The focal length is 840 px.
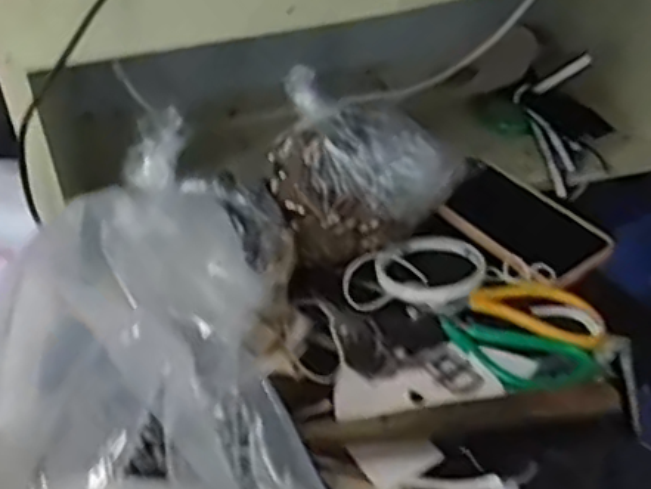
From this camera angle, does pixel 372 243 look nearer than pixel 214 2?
No

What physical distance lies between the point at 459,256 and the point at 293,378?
0.656 feet

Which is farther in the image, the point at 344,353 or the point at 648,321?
the point at 648,321

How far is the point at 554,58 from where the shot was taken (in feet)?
2.92

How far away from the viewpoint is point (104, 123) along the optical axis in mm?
942

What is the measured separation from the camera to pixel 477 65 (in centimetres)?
92.7

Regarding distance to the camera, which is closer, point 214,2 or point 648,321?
point 214,2

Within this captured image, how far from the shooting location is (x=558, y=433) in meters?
0.58

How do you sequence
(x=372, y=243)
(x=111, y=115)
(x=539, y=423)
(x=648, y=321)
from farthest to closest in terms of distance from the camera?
(x=111, y=115)
(x=648, y=321)
(x=372, y=243)
(x=539, y=423)

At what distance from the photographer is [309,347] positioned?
651mm

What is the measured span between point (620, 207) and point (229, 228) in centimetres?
41.4

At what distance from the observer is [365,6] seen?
64.8 cm

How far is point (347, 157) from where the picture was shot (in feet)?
2.27

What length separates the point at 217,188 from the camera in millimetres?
684

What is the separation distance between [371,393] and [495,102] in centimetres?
37.8

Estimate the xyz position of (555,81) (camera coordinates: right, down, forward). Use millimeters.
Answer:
(222, -160, 830)

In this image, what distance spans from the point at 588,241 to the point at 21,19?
0.47 m

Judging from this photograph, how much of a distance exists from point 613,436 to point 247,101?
1.748ft

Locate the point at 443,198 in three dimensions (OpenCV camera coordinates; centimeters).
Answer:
(9.9, -4.1, 73.1)

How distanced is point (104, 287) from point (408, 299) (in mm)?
243

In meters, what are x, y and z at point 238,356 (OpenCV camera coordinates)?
(-0.061, 0.076, 0.591)

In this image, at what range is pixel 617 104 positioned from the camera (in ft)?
2.74

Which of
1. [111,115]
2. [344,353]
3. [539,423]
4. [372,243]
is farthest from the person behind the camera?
[111,115]
